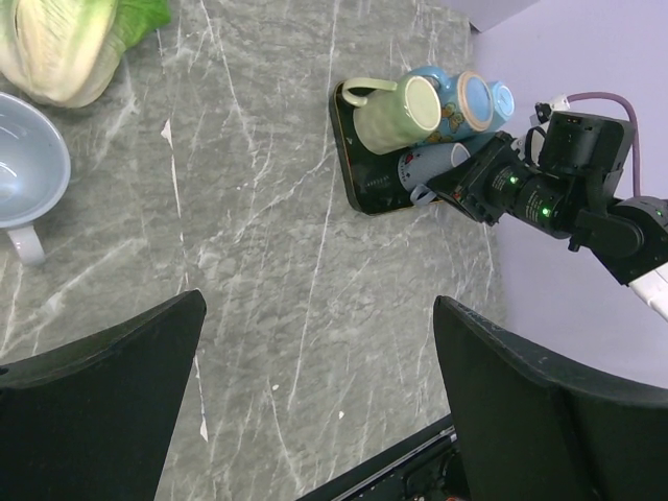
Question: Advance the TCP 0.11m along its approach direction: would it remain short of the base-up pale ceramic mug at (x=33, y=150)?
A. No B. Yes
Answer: B. Yes

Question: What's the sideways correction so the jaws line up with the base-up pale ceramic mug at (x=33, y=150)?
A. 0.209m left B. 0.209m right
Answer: A. 0.209m left

